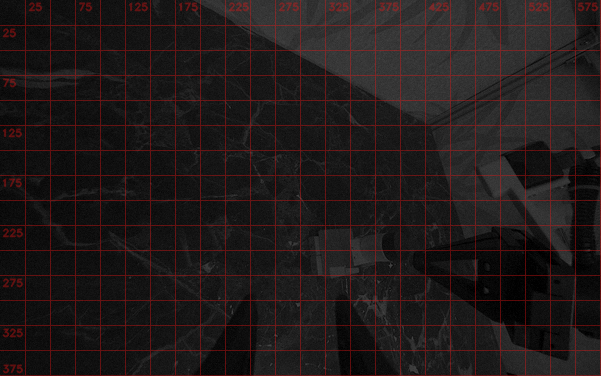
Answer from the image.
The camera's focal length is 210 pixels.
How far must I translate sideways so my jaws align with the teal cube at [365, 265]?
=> Right by 0.089 m.
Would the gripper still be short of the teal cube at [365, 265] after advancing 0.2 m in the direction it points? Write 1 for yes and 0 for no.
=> 0
